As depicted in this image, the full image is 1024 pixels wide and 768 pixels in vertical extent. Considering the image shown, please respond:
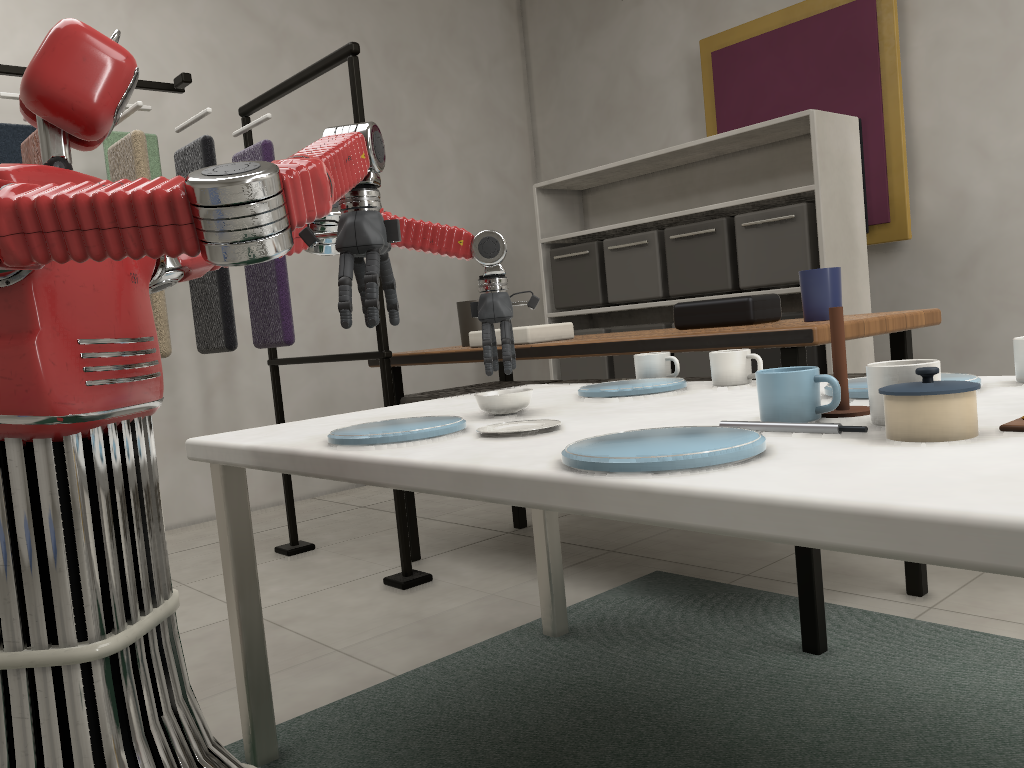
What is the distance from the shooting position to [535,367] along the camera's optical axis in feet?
21.36

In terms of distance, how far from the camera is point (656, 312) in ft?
15.76

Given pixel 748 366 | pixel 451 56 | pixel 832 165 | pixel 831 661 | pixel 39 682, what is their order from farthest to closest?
pixel 451 56, pixel 832 165, pixel 831 661, pixel 748 366, pixel 39 682

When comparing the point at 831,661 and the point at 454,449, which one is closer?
the point at 454,449

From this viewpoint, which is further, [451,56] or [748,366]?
[451,56]

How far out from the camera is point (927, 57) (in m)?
4.37

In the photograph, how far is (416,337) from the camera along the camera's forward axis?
5797mm

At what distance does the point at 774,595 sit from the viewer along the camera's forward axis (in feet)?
8.79

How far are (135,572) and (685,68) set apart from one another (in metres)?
5.04

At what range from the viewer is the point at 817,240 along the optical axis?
12.271ft

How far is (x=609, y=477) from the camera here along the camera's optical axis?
0.97m

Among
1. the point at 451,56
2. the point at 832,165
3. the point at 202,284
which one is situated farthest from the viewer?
the point at 451,56

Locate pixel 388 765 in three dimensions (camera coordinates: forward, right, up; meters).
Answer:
(1.848, -0.263, -0.813)

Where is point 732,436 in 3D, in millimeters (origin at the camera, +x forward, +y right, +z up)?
(1062, 270, -64)

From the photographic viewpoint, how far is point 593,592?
9.665ft

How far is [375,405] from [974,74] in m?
3.79

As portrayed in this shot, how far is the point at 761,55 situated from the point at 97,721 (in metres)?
4.83

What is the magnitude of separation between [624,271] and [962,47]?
1956 mm

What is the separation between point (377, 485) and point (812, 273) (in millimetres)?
1492

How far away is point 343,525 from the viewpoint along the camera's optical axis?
439.8 centimetres

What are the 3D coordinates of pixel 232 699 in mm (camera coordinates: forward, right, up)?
(2333, -752, -849)

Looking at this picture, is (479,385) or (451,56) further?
(451,56)

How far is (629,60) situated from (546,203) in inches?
59.83
